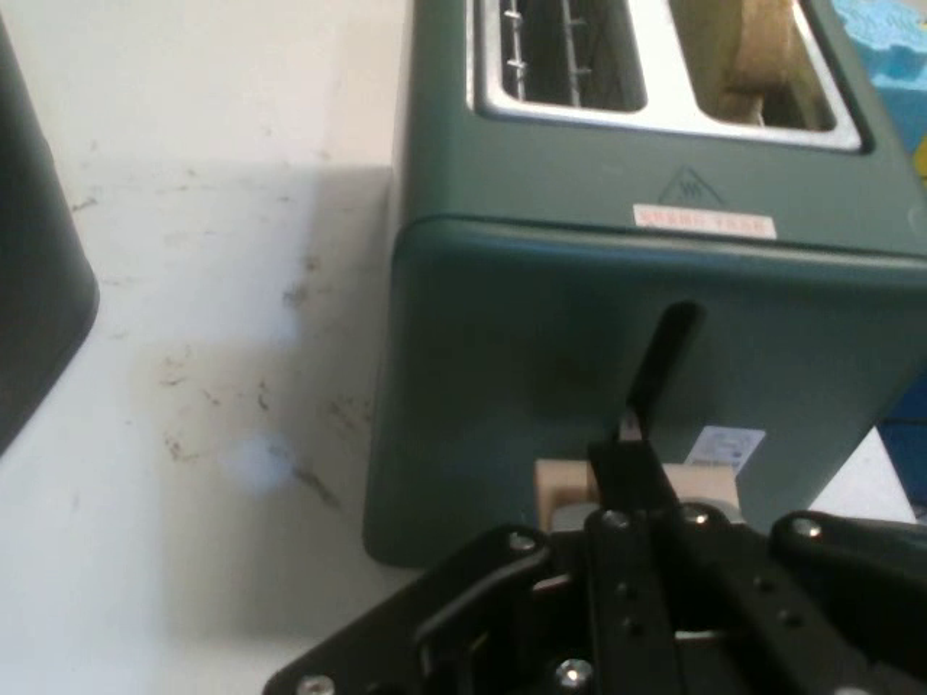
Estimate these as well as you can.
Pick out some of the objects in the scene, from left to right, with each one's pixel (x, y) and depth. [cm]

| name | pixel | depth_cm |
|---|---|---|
| black plastic object | [48, 288] | 30.7 |
| green toaster | [601, 209] | 18.5 |

